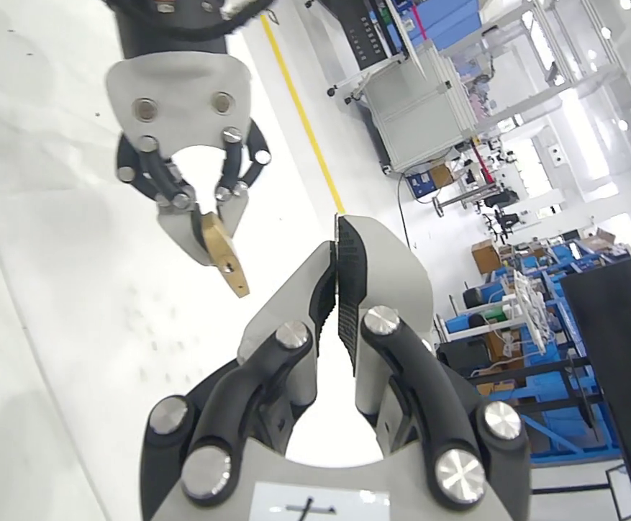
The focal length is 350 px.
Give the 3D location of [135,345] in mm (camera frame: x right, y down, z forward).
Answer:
(-146, 70, 284)

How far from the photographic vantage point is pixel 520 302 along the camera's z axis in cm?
261.3

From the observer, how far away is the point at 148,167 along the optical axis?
0.590 ft

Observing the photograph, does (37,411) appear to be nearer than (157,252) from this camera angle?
Yes

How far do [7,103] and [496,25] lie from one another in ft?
11.641

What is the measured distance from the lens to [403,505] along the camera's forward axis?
59mm

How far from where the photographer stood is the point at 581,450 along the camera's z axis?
2.323 m

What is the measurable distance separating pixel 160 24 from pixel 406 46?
3.033 meters

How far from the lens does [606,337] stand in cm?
169.5

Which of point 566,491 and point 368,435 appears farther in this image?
point 566,491

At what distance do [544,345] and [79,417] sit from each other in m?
3.149

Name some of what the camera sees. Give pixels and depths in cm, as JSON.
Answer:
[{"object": "lock", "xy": [226, 259], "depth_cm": 19.0}]

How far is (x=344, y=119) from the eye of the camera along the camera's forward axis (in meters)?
3.019

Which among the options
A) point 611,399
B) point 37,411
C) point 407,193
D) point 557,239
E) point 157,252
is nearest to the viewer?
point 37,411

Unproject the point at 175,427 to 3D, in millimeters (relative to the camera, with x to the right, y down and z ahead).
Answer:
(-28, 33, 69)

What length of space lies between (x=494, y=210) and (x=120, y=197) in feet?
23.384

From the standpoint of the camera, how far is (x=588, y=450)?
2.301m

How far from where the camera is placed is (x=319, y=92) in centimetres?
276.3
